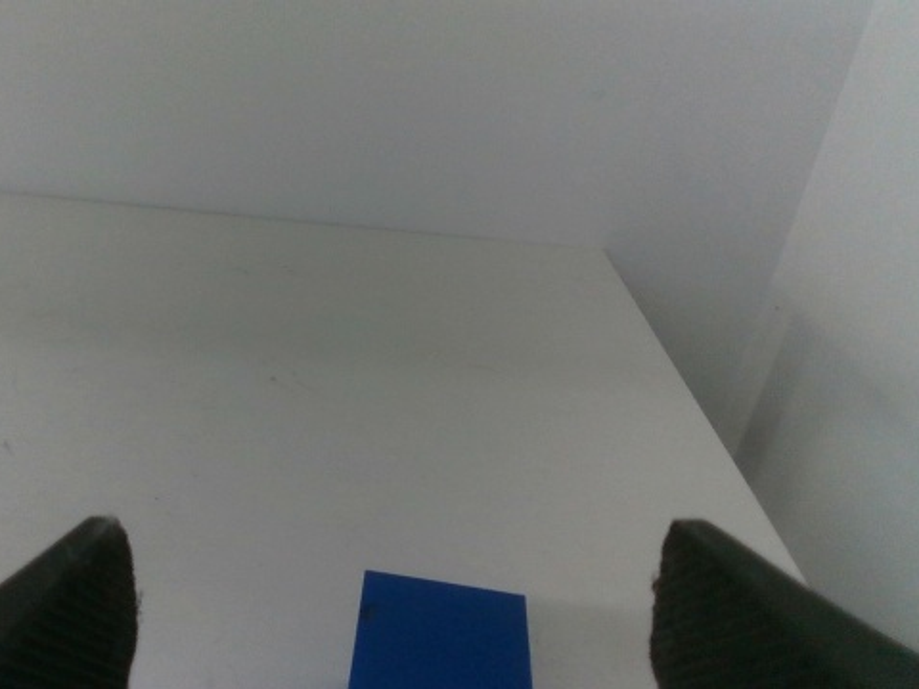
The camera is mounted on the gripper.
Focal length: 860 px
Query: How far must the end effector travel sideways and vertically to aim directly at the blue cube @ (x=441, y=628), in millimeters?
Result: 18 to the right and 95 down
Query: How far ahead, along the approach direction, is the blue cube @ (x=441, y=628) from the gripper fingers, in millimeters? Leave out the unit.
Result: 108
